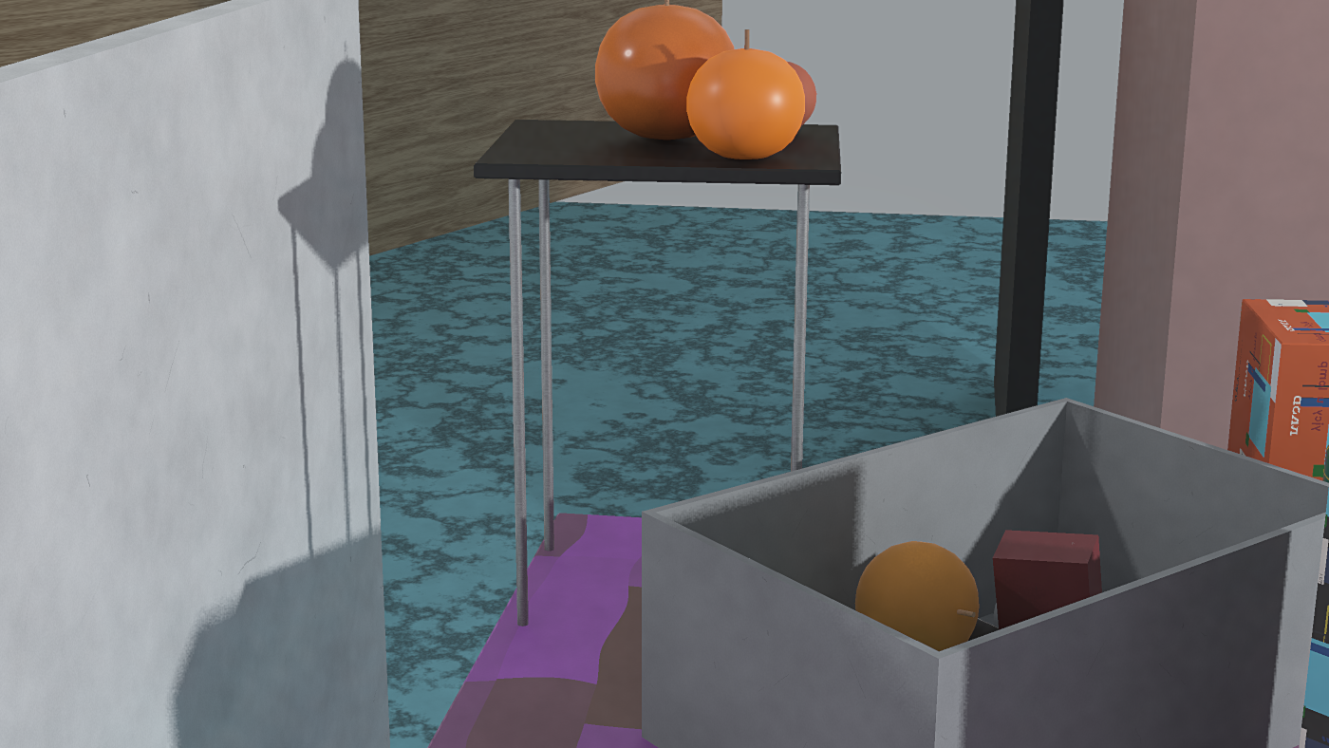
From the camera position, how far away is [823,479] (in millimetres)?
973

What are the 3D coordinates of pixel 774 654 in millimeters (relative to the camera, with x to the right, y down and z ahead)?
(49, 125, 845)

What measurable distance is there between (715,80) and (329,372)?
327 mm

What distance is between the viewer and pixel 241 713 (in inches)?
40.42

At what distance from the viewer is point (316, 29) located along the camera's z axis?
1.095 m

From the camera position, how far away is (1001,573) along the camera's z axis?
3.108ft

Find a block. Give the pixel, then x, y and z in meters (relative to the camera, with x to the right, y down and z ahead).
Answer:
(1043, 572), at (0.187, 0.098, 0.938)

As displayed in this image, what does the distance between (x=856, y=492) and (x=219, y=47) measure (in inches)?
15.56

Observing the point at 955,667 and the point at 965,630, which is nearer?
the point at 955,667

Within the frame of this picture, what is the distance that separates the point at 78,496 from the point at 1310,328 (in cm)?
66.2

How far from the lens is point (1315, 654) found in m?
0.743

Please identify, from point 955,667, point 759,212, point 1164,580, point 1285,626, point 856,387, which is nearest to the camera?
point 955,667

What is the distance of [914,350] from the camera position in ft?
13.601

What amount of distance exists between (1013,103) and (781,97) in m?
2.677

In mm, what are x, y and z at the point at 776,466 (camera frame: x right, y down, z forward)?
(203, 167, 3435)

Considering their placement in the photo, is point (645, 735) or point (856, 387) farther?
point (856, 387)

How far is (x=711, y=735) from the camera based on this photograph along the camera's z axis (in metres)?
0.895

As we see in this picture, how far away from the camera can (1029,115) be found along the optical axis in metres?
3.037
